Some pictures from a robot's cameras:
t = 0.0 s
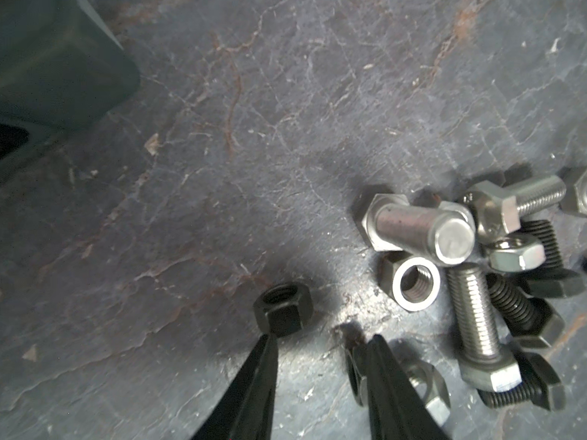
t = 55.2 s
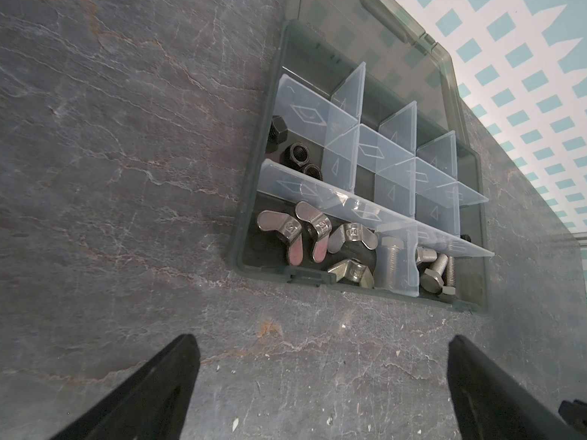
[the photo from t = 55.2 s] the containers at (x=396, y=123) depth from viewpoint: 28.7 cm
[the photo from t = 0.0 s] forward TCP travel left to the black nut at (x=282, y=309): 0.9 cm
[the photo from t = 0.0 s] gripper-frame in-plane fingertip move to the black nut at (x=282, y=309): 1.4 cm to the left, 1.1 cm up
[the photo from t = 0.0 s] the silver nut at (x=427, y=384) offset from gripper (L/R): 4.8 cm to the right
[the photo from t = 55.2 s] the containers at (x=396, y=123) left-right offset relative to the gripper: 9.1 cm to the right
